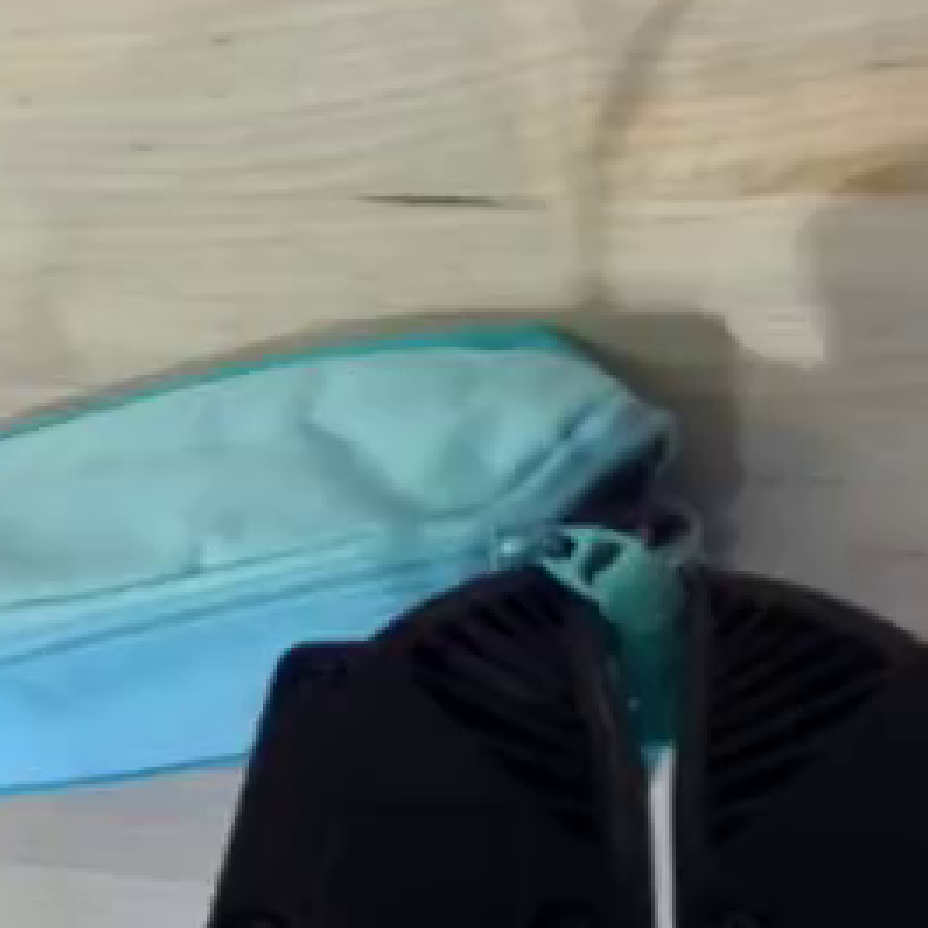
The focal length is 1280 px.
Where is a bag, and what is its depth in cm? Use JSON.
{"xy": [173, 590], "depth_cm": 23.5}
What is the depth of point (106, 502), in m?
0.252
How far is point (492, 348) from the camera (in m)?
0.274
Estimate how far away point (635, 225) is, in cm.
27.4
